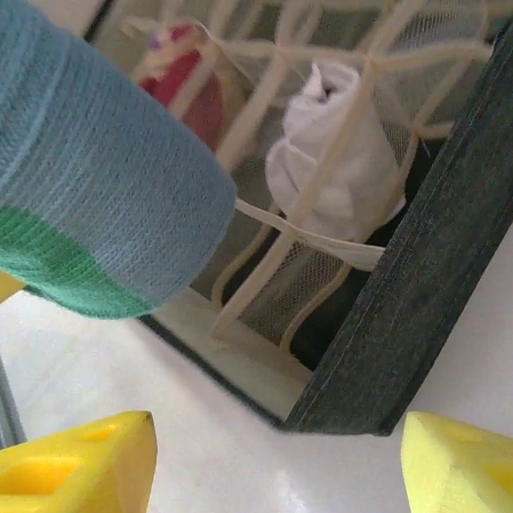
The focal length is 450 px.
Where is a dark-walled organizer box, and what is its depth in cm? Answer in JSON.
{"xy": [458, 229], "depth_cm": 18.1}
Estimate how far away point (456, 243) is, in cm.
18.6
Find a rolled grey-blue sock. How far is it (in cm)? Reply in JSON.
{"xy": [58, 137], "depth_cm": 8.4}
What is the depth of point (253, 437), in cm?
28.6
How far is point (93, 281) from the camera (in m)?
0.10
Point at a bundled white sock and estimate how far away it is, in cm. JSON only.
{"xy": [338, 160], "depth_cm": 21.5}
